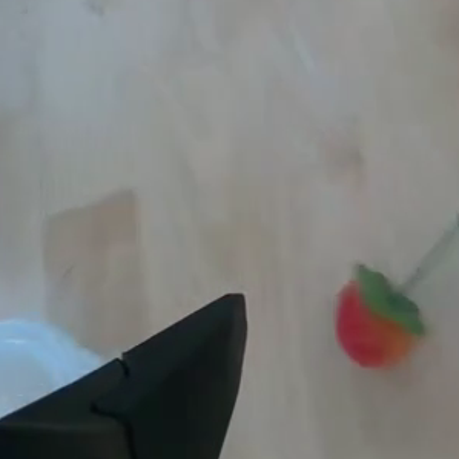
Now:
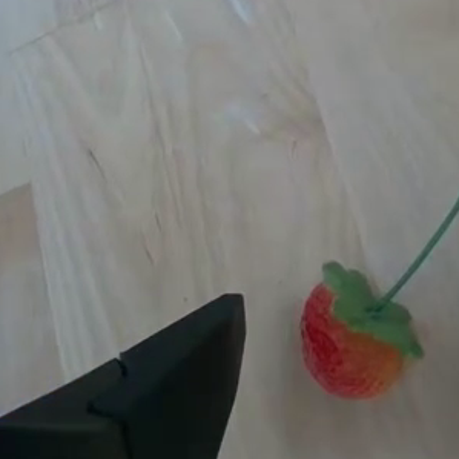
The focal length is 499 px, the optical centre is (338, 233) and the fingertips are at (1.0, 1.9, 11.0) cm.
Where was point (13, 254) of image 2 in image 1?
[117, 239]
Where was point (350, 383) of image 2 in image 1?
[370, 354]
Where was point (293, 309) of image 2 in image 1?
[331, 296]
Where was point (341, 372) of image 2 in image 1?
[363, 346]
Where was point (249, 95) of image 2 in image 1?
[310, 132]
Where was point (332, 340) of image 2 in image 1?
[357, 321]
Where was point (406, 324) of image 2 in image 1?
[414, 313]
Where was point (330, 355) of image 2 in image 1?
[356, 333]
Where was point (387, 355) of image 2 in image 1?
[399, 335]
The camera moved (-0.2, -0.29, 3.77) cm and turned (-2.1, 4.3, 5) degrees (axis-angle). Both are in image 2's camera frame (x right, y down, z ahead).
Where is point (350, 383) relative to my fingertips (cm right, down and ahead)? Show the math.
Match in image 1: (370, 354)
Lens distortion: small
Corrected for the turn = (370, 354) rotated by (2.1, -4.3, -5) degrees = (342, 333)
Shift in y = 333 - 383 = -50 px
Pixels from centre = 333 - 233 = 100 px
Depth = (focal length * move down - pixels from centre * move ahead) / shift = (499 * (-0.29) - 100 * 3.77) / (-50) = (-144.71 - 377) / (-50) = -521.71 / (-50) = 10.4 cm
Right of the camera = (x - centre x) * depth / focal length = (350 - 338) * 10.4 / 499 = 0.3 cm
Down from the camera = (y - centre y) * depth / focal length = (383 - 233) * 10.4 / 499 = 3.1 cm
From the fingertips = (right, down, depth) - fingertips = (0.3, 3.1, 10.4) - (1.0, 1.9, 11.0) = (-0.7, 1.2, -0.6) cm
Between the fingers? yes
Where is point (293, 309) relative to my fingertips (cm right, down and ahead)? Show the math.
Match in image 1: (331, 296)
Lens distortion: small
Corrected for the turn = (331, 296) rotated by (2.1, -4.3, -5) degrees = (298, 280)
Shift in y = 280 - 309 = -29 px
Pixels from centre = 280 - 233 = 47 px
Depth = (focal length * move down - pixels from centre * move ahead) / shift = (499 * (-0.29) - 47 * 3.77) / (-29) = (-144.71 - 177.19) / (-29) = -321.9 / (-29) = 11.1 cm
Right of the camera = (x - centre x) * depth / focal length = (293 - 338) * 11.1 / 499 = -1.0 cm
Down from the camera = (y - centre y) * depth / focal length = (309 - 233) * 11.1 / 499 = 1.7 cm
From the fingertips = (right, down, depth) - fingertips = (-1.0, 1.7, 11.1) - (1.0, 1.9, 11.0) = (-2.0, -0.2, 0.1) cm
Between the fingers? maybe
